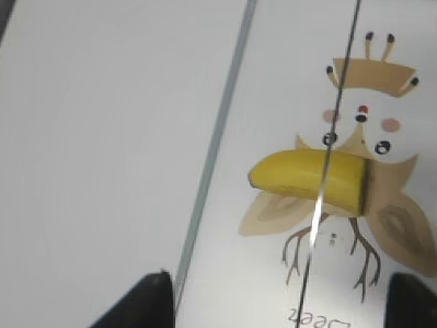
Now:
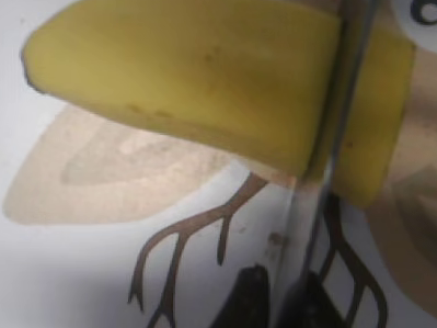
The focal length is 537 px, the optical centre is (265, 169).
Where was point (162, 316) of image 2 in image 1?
[294, 268]
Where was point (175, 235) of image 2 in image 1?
[297, 236]
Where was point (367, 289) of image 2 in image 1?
[371, 254]
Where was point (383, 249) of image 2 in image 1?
[376, 237]
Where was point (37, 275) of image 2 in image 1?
[250, 254]
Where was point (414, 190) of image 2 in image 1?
[385, 213]
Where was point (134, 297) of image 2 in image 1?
[283, 261]
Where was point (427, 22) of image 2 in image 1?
[381, 153]
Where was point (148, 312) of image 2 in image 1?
[289, 266]
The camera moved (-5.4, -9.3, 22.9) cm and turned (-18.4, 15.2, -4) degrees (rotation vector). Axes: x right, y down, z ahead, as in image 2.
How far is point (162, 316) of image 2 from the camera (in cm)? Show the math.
Match in image 1: (294, 268)
Lens distortion: small
Without the rotation = (294, 268) rotated by (18.4, -15.2, 4) degrees = (148, 90)
Shift in y = 90 − 316 = -226 px
Pixels from centre = 90 − 169 = -79 px
Depth = (focal length × move down − pixels from centre × move ahead) / shift = (537 × (-9.3) − (-79) × 22.9) / (-226) = (-4994.1 − (-1809.1)) / (-226) = -3185 / (-226) = 14.1 cm
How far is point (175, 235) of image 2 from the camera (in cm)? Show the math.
Match in image 1: (297, 236)
Lens distortion: small
Without the rotation = (297, 236) rotated by (18.4, -15.2, 4) degrees = (153, 57)
Shift in y = 57 − 235 = -178 px
Pixels from centre = 57 − 169 = -112 px
Depth = (focal length × move down − pixels from centre × move ahead) / shift = (537 × (-9.3) − (-112) × 22.9) / (-178) = (-4994.1 − (-2564.8)) / (-178) = -2429.3 / (-178) = 13.6 cm
